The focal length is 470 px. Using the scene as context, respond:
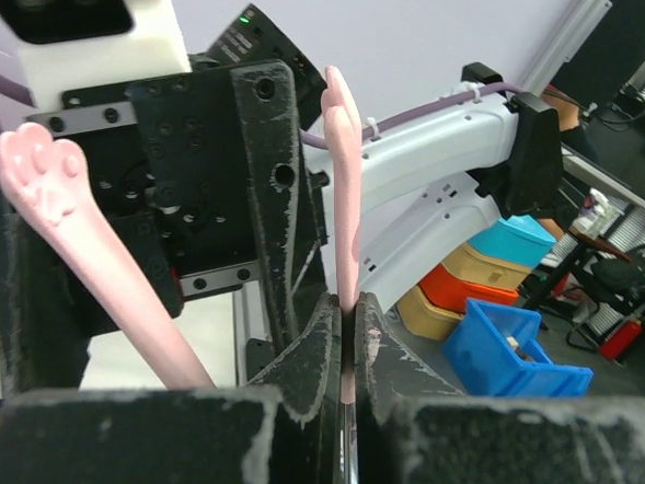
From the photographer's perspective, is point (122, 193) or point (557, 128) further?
point (557, 128)

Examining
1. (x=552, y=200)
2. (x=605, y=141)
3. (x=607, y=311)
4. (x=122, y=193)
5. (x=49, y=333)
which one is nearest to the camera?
(x=49, y=333)

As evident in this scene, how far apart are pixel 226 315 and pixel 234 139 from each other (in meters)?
0.482

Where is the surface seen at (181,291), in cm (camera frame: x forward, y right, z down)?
(21.1, -6.1, 2.2)

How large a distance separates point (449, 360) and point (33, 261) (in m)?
0.747

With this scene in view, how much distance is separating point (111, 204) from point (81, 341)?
54mm

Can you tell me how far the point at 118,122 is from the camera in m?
0.182

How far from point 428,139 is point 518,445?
0.337 metres

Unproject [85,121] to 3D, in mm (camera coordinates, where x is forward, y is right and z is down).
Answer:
(179, -86, -44)

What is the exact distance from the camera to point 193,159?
0.190m

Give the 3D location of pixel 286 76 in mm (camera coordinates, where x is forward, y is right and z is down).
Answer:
(172, -13, -60)

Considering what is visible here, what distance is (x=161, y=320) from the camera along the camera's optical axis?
13.4 centimetres

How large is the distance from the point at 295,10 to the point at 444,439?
2.113 feet

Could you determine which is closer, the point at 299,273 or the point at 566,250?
the point at 299,273

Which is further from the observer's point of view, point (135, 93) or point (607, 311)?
point (607, 311)

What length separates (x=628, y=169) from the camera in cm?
407.3

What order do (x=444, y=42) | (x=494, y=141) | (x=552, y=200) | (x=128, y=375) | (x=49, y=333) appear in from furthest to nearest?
(x=444, y=42)
(x=128, y=375)
(x=552, y=200)
(x=494, y=141)
(x=49, y=333)

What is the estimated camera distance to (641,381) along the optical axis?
3.475 metres

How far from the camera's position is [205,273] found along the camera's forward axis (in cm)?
21.5

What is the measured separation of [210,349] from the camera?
1.885 feet

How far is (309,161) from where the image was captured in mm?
336

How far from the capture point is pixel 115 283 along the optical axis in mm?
122

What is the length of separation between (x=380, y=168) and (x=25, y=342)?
0.794 ft
